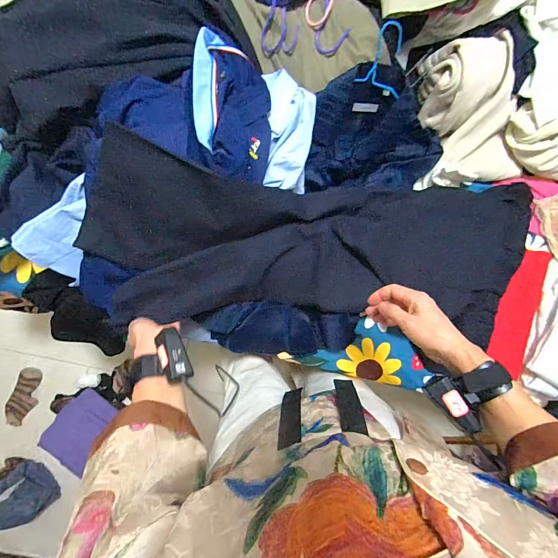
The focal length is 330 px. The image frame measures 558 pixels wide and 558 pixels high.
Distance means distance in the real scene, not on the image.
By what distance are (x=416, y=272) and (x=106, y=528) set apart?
2.189 ft

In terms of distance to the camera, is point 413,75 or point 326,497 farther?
point 413,75

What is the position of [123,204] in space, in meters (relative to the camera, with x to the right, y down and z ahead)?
(-0.266, -0.128, 0.557)

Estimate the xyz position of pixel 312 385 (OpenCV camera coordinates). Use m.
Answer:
(0.084, 0.265, 0.808)

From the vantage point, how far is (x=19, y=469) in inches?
46.90

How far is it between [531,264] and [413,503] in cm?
73.5

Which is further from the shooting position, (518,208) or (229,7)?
(518,208)

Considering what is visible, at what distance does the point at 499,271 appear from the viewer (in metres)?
0.746

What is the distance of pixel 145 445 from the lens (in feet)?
1.070

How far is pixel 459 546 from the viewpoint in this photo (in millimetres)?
176

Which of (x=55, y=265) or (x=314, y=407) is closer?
(x=314, y=407)

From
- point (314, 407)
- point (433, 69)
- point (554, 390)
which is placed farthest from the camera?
point (554, 390)

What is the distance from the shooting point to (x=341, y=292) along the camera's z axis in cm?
67.6

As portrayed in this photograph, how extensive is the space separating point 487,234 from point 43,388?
4.958 ft

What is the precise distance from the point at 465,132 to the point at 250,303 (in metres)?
0.556

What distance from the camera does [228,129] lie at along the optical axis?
504 mm

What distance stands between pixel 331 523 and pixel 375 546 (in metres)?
0.026

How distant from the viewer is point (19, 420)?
120.1 cm

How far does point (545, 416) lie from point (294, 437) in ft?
0.927

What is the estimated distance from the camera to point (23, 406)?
119.8 centimetres

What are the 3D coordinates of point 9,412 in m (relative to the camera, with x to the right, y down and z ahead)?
(-0.989, 0.488, 1.192)

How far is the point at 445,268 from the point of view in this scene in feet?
2.393

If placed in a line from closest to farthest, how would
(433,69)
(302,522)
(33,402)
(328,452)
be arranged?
1. (302,522)
2. (328,452)
3. (433,69)
4. (33,402)
